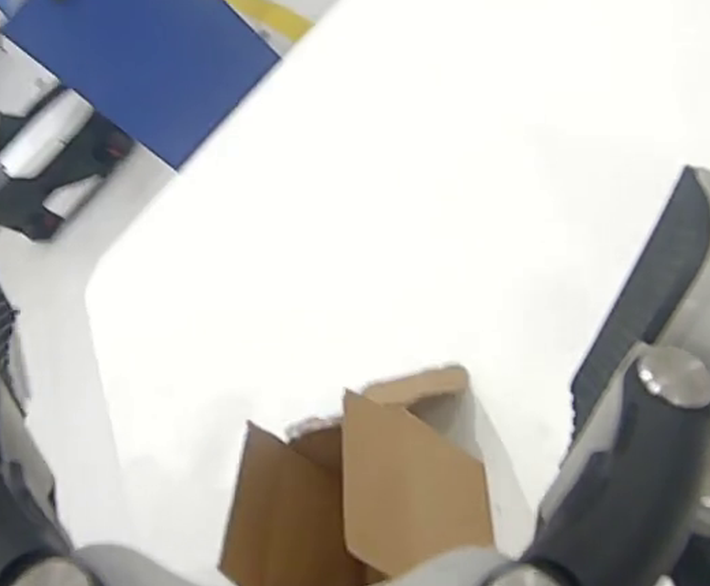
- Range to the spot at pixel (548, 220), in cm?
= 43.7
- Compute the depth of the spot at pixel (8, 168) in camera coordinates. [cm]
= 236.4
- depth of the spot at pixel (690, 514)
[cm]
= 7.1
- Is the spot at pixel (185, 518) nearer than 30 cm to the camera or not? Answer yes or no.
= no
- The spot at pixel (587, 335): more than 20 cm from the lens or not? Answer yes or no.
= yes
